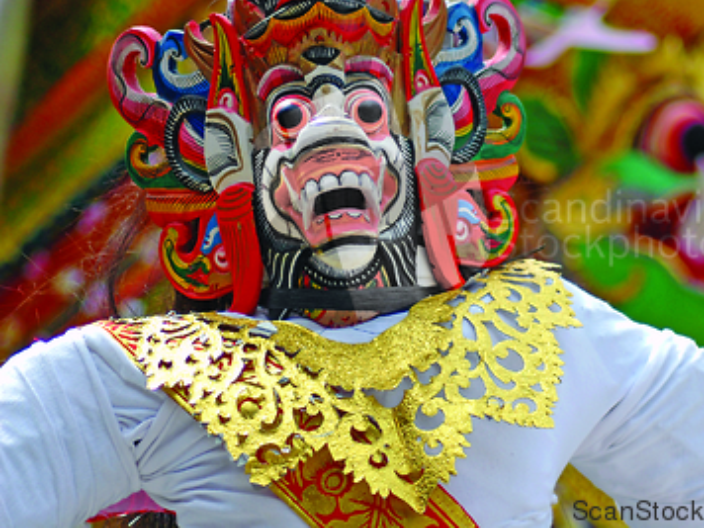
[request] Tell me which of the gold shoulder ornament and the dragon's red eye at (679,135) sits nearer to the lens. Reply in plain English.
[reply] The gold shoulder ornament, it seems.
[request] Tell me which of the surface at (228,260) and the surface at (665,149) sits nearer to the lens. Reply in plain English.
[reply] The surface at (228,260), it seems.
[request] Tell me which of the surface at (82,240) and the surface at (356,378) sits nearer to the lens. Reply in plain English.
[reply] The surface at (356,378), it seems.
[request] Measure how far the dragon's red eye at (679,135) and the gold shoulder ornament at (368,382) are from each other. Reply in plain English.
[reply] It comes to 0.63 m.
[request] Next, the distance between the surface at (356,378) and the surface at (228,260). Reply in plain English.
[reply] About 0.19 m.
